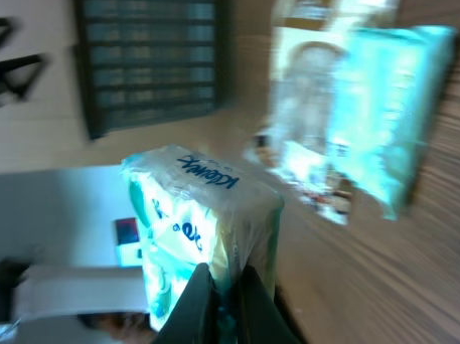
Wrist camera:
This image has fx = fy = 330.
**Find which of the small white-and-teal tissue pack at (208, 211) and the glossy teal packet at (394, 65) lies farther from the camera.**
Measured from the camera, the farther of the small white-and-teal tissue pack at (208, 211) and the glossy teal packet at (394, 65) is the glossy teal packet.

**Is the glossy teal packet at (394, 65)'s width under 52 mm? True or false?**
False.

